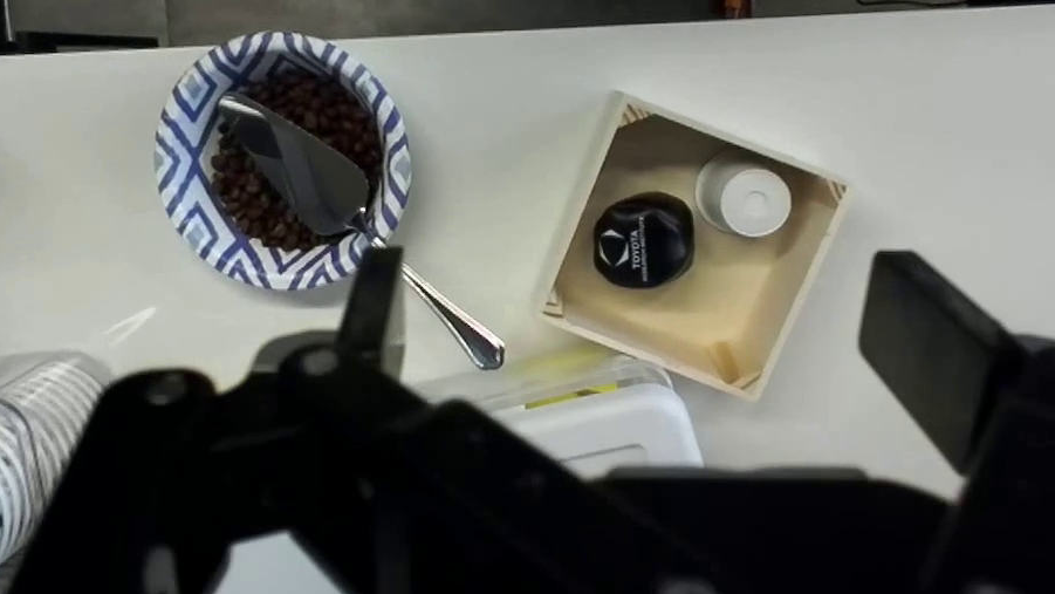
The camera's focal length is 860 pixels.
[INFO] estimated width of the small white cup @ (x=742, y=197): 5.5 centimeters
